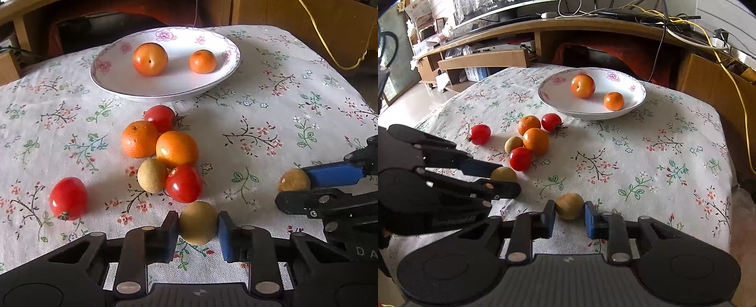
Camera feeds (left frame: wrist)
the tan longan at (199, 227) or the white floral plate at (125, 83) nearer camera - the tan longan
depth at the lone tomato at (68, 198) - 15.7 cm
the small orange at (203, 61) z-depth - 26.7 cm
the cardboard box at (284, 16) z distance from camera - 40.4 cm
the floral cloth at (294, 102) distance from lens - 25.4 cm
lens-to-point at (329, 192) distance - 12.6 cm
